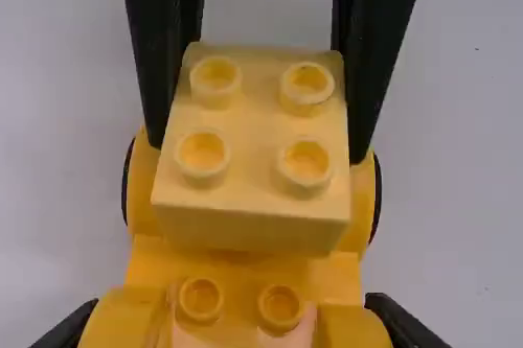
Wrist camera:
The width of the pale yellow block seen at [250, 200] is 3.4 centimetres.
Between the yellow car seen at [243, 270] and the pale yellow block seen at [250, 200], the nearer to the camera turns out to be the pale yellow block.
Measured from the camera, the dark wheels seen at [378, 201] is 10.1 centimetres away.
